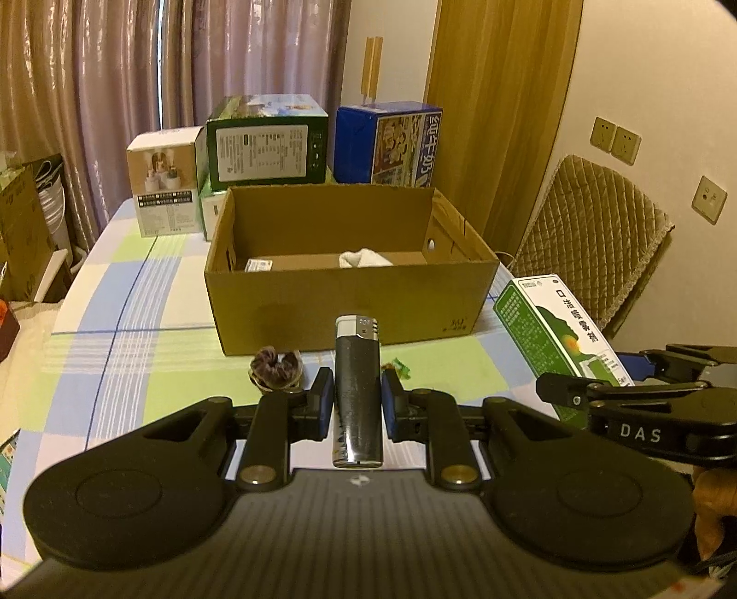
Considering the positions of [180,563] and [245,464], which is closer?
[180,563]

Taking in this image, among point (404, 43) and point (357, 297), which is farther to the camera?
point (404, 43)

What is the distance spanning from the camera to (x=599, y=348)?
19.2cm

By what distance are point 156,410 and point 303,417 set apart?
339 millimetres

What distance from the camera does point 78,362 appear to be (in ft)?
1.161

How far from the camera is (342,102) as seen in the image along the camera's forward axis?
1.081 metres

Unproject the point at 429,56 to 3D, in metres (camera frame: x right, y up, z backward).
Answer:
(0.139, 0.522, -0.612)

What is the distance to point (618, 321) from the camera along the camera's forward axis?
0.808m

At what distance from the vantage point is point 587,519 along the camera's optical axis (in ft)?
0.136

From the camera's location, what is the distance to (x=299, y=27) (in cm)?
90.8

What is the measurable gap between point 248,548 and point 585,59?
1.174m

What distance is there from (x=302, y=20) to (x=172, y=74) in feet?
1.923

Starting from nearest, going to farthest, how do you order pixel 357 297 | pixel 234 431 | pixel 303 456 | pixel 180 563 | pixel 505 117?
pixel 180 563 → pixel 234 431 → pixel 303 456 → pixel 357 297 → pixel 505 117

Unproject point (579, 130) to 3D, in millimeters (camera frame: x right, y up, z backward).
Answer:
(636, 497, -797)

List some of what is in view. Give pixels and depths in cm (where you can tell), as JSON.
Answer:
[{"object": "small packet", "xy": [259, 265]}, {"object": "green candy wrapper", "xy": [400, 367]}, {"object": "dark lighter", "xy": [357, 392], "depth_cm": 14.4}, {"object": "medicine box", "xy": [553, 332], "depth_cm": 19.7}, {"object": "open cardboard box", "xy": [350, 309]}, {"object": "dark hair scrunchie", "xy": [277, 369], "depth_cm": 37.4}]

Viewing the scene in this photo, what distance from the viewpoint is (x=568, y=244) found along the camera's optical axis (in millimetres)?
932

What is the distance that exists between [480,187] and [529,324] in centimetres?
82.9

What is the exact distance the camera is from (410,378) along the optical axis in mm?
421
